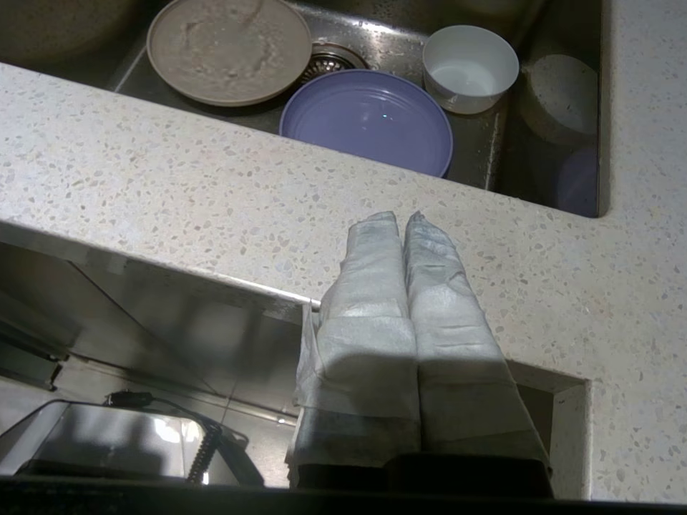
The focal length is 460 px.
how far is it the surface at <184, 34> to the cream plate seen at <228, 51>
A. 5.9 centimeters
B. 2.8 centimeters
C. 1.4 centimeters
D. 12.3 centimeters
A. 5.9 centimeters
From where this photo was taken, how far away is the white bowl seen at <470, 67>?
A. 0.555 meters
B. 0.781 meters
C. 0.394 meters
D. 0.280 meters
A. 0.555 meters
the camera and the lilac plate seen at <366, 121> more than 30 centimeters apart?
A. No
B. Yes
B. Yes
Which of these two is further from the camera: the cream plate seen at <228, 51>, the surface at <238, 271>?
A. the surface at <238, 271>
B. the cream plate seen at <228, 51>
B. the cream plate seen at <228, 51>
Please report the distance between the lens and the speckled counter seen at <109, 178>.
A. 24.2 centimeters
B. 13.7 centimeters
A. 24.2 centimeters
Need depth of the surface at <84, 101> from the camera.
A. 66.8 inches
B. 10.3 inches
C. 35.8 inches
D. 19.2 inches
B. 10.3 inches
